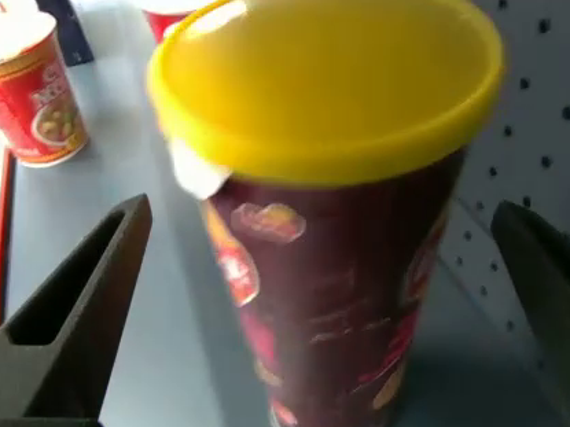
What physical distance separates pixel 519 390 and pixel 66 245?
0.320 metres

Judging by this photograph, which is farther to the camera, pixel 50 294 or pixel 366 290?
pixel 366 290

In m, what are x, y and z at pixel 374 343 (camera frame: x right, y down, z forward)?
(0.027, 0.039, 0.132)

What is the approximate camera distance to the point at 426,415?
0.238m

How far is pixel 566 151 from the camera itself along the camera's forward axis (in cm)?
17.9

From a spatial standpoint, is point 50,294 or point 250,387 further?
point 250,387

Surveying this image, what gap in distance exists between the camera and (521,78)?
0.623 feet

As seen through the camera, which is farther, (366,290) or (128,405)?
(128,405)

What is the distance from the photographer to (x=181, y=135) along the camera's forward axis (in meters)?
0.089

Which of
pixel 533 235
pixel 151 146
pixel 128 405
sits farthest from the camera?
pixel 151 146

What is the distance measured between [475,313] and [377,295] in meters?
0.185

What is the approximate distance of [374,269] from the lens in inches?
4.15

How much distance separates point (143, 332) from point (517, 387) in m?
0.223

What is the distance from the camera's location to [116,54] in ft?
1.723

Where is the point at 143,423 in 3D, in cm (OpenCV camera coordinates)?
(-7.9, 11.8, 24.8)

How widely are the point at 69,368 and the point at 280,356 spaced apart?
0.253ft

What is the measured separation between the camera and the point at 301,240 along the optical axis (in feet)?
0.318

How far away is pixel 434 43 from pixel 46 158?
1.281 feet

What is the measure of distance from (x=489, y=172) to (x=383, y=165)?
173 millimetres

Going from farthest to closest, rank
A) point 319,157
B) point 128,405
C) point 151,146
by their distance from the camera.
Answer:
point 151,146 → point 128,405 → point 319,157

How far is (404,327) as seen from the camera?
13.7cm

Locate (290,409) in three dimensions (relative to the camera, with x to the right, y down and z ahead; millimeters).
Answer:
(2, 80, 180)

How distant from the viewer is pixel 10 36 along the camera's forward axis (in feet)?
1.150
